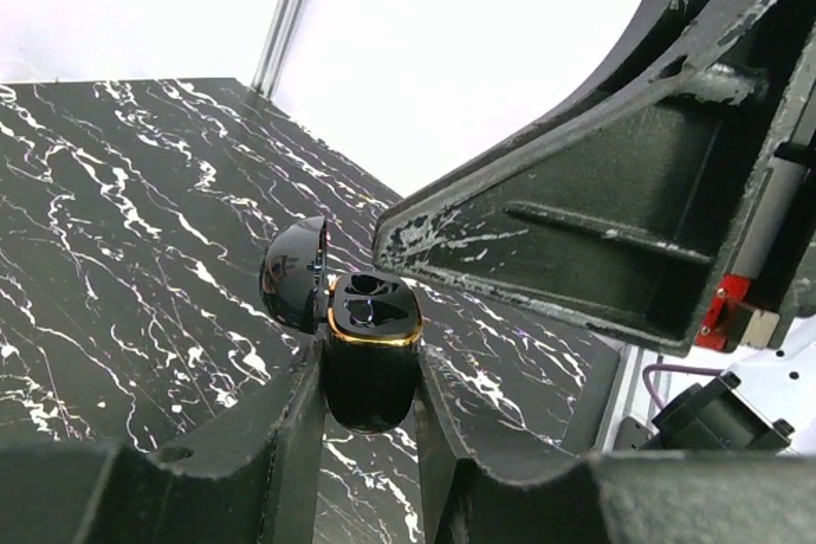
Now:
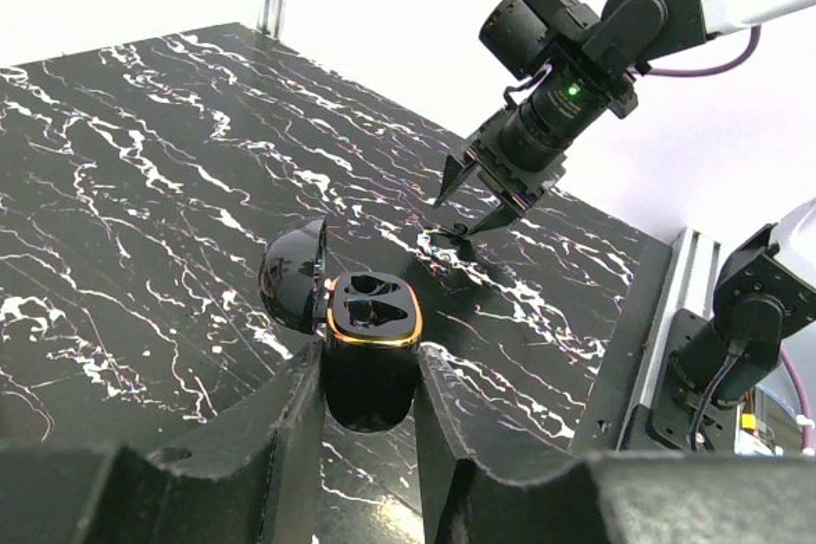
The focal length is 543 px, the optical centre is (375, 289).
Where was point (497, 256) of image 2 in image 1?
[461, 343]
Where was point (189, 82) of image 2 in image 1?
[180, 128]
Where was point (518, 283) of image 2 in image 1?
[479, 373]
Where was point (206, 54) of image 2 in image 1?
[199, 104]
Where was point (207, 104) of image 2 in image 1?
[195, 153]
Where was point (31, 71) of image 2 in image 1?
[20, 92]
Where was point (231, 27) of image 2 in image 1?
[227, 81]
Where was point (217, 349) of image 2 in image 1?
[176, 408]
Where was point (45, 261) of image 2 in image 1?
[5, 291]
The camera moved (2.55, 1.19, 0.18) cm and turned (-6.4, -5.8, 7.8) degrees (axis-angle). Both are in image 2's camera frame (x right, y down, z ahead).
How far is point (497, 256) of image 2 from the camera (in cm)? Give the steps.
In image 1: (461, 343)
Lens distortion: small
With the camera's turn undone = (461, 343) rotated by (6.4, 5.8, -7.8) degrees = (520, 267)
Parallax in x = 520 - 497 = 23 px
Pixels from centre = 520 - 375 = 145 px
Depth = (focal length * move right - pixels from centre * move ahead) / parallax = (543 * 2.55 - 145 * 0.18) / 23 = (1384.65 - 26.1) / 23 = 1358.55 / 23 = 59.1 cm
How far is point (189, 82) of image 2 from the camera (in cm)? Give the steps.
In image 1: (180, 128)
Lens distortion: small
With the camera's turn undone = (180, 128) rotated by (6.4, 5.8, -7.8) degrees = (210, 91)
Parallax in x = 210 - 189 = 21 px
Pixels from centre = 210 - 375 = -165 px
Depth = (focal length * move right - pixels from centre * move ahead) / parallax = (543 * 2.55 - (-165) * 0.18) / 21 = (1384.65 - (-29.7)) / 21 = 1414.35 / 21 = 67.3 cm
